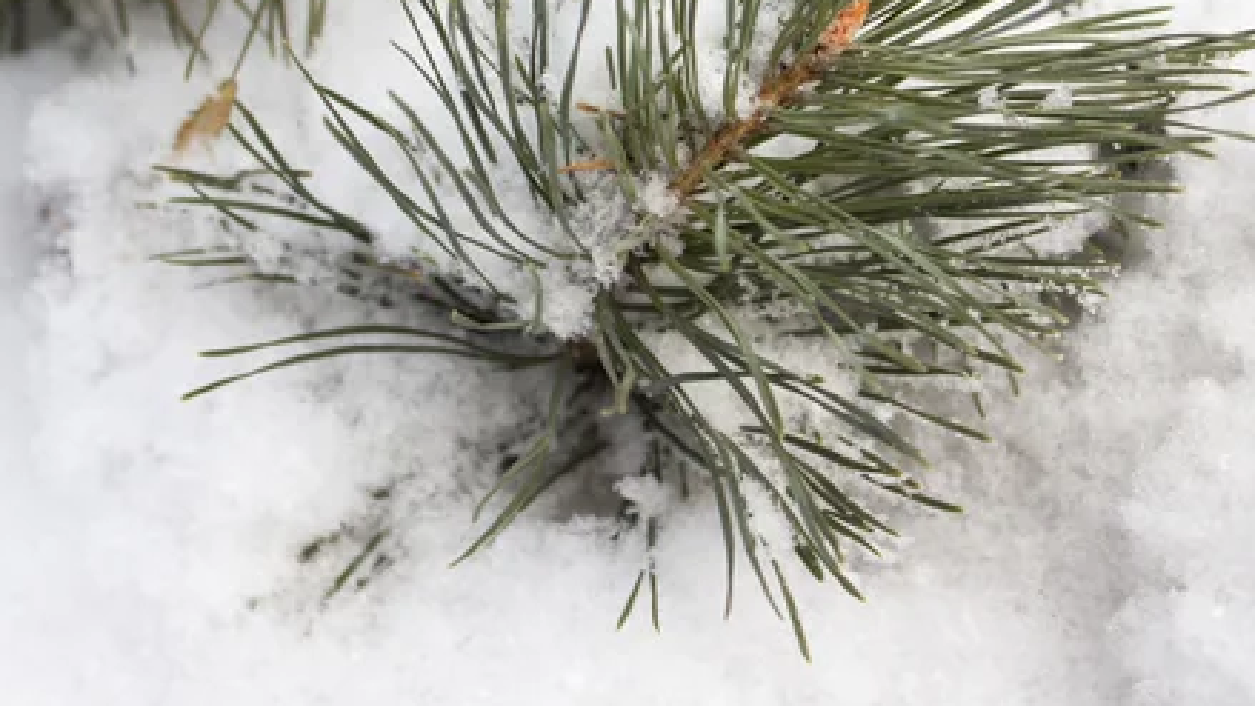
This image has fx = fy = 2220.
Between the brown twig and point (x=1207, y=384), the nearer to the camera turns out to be the brown twig.
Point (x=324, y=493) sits 33.1cm from the camera.
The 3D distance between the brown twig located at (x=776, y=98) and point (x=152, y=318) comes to 11.5cm.
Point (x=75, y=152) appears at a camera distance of 34.9cm.
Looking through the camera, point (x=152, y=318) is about 34.0cm away.
